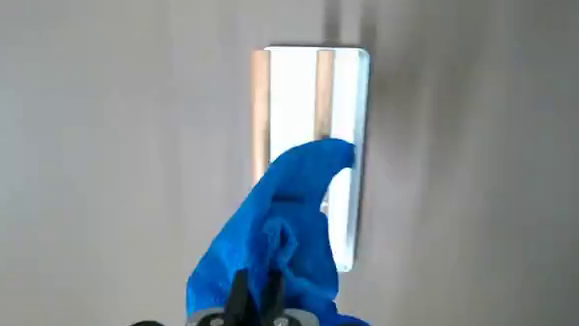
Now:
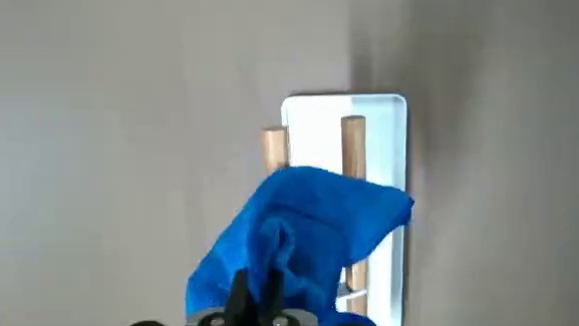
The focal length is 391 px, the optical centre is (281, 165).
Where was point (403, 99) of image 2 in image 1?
[367, 54]
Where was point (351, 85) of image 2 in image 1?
[324, 38]
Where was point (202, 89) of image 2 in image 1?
[191, 36]
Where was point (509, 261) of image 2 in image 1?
[444, 197]
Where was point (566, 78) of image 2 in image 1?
[494, 42]
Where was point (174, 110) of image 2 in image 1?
[162, 54]
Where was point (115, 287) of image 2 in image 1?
[89, 227]
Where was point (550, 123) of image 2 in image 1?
[481, 79]
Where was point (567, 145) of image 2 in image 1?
[493, 98]
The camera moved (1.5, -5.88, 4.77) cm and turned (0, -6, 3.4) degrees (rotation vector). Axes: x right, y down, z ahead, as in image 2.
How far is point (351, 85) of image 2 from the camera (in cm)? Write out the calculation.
In image 1: (324, 38)
Lens distortion: small
With the camera's turn undone = (324, 38) rotated by (0, 6, -3.4) degrees = (358, 32)
Shift in y = 32 - 85 = -53 px
Pixels from centre = 32 - 165 = -133 px
Depth = (focal length · move down - pixels from centre · move ahead) / shift = (391 · (-5.88) - (-133) · 4.77) / (-53) = (-2299.08 - (-634.41)) / (-53) = -1664.67 / (-53) = 31.4 cm
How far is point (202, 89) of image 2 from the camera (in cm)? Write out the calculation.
In image 1: (191, 36)
Lens distortion: small
With the camera's turn undone = (191, 36) rotated by (0, 6, -3.4) degrees = (226, 43)
Shift in y = 43 - 89 = -46 px
Pixels from centre = 43 - 165 = -122 px
Depth = (focal length · move down - pixels from centre · move ahead) / shift = (391 · (-5.88) - (-122) · 4.77) / (-46) = (-2299.08 - (-581.94)) / (-46) = -1717.14 / (-46) = 37.3 cm
